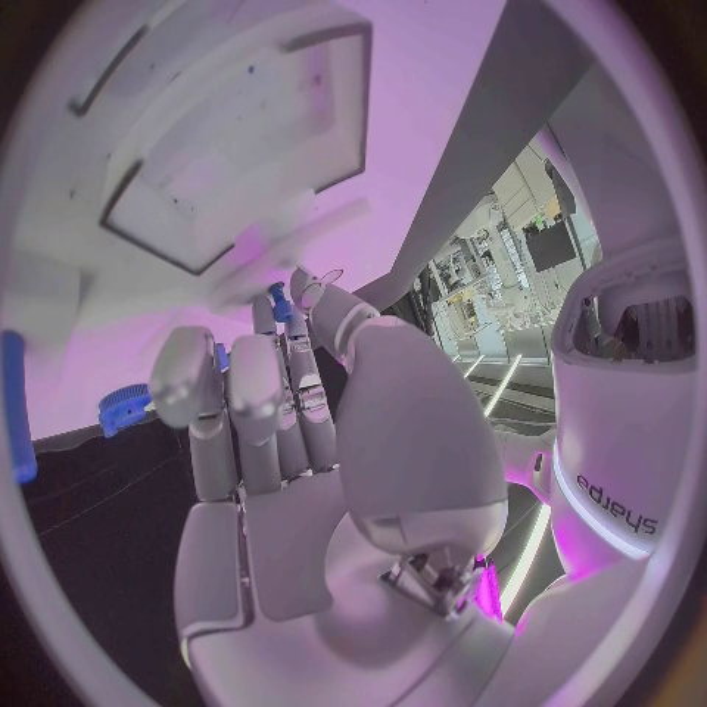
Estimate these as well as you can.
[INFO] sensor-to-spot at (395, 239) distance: 176 millimeters.
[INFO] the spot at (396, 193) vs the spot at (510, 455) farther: The spot at (510, 455).
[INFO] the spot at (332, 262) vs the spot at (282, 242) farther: The spot at (332, 262).
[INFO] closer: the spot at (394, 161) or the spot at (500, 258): The spot at (394, 161).
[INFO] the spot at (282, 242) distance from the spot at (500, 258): 3201 millimeters.
